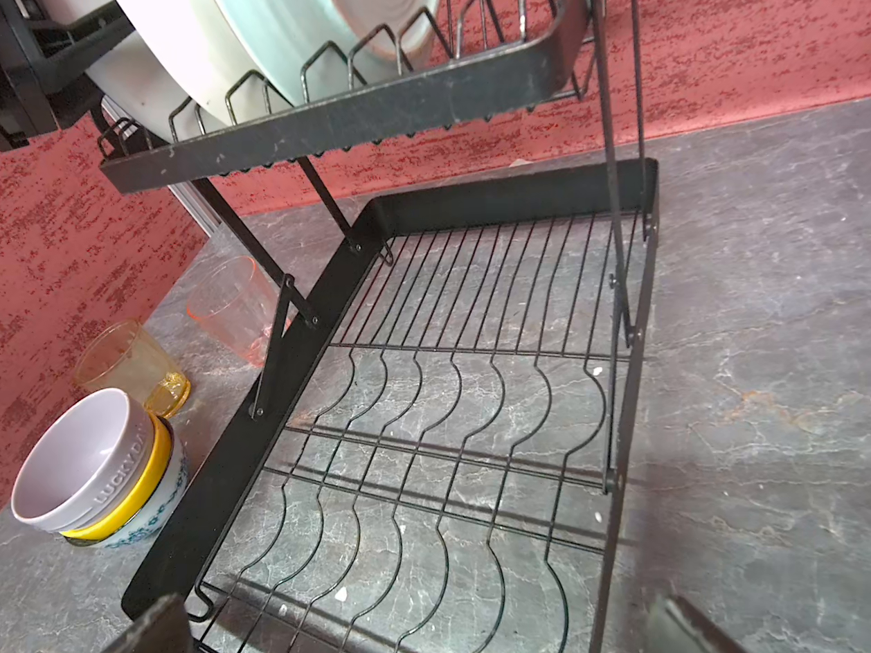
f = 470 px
Q1. Can you tell if your hand is to the left of the dish rack seen at (389, 535)?
A1. No

Q2. The yellow bowl seen at (154, 469) is the destination. Which way should the dish rack seen at (389, 535) be pushed: left or right?
A2. Left

